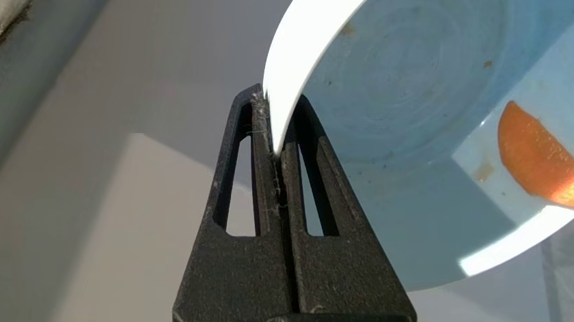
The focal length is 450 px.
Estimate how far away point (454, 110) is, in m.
0.178
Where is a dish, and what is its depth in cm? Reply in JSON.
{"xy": [429, 62], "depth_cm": 16.8}
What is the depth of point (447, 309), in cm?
39.5
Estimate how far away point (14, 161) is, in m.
0.205
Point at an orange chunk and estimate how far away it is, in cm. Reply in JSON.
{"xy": [541, 160], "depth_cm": 16.0}
